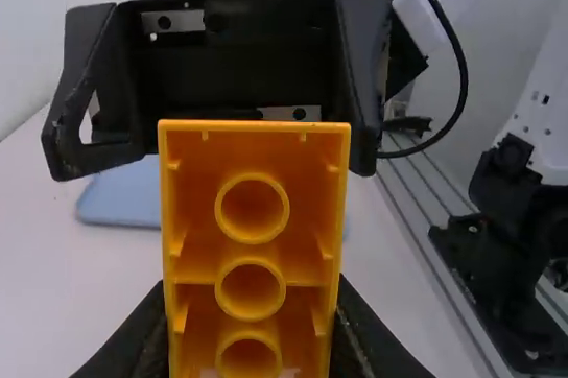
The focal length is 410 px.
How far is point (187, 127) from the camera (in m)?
0.072
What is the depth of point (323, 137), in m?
0.075
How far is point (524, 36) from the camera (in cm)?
76.8
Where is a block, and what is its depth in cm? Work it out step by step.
Pixel: (253, 191)
Edge pixels: (163, 258), (339, 258)
Size in the image = 339 − 163 = 176 px
Real size ≈ 3.3 cm
Distance from the camera = focal length × real size ÷ size in the image = 410 × 3.3 ÷ 176 = 7.7 cm
